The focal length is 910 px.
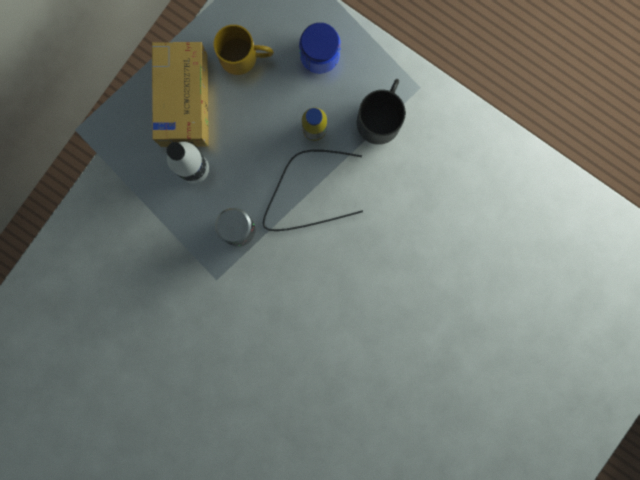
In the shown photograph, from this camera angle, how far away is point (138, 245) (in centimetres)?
177.6

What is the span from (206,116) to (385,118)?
35.0 centimetres

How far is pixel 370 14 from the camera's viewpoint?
2565 millimetres

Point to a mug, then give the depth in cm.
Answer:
(381,115), 178.5 cm

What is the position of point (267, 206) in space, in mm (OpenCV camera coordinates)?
(-103, -66, 1780)

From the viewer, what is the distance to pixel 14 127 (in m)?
2.160

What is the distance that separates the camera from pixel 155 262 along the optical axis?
177.4 cm

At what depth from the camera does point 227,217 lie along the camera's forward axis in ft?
5.434

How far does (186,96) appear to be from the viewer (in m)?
1.695

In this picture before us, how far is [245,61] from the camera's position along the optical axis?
5.624 ft

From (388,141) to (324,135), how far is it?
0.126 meters

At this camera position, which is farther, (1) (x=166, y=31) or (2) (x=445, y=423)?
(1) (x=166, y=31)

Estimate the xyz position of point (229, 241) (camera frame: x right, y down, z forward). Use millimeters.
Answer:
(-165, 3, 1655)

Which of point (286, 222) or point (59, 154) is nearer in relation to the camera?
point (286, 222)

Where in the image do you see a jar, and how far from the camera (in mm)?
(319, 48), 1695 mm

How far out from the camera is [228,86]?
1.792 meters

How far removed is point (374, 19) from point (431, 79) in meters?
0.832

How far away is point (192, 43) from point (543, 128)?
121.3 cm
